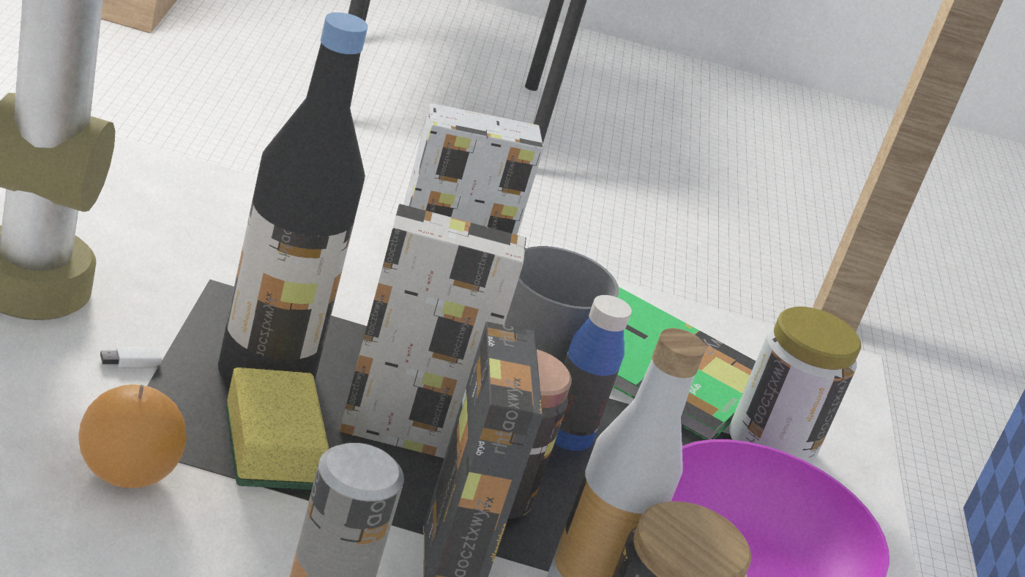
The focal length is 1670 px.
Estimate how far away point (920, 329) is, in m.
3.04
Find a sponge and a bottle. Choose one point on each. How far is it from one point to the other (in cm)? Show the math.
Sponge: pixel (274, 428), depth ≈ 118.0 cm
Bottle: pixel (593, 370), depth ≈ 127.9 cm
Difference in the image plane ≈ 23.3 cm
Depth difference = 127.9 - 118.0 = 9.9 cm
Total distance = √(difference in the image plane² + depth difference²) = √(23.3² + 9.9²) = 25.3 cm
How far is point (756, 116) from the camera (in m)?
3.67
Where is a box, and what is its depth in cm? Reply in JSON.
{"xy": [428, 327], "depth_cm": 120.7}
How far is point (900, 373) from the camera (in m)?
2.88
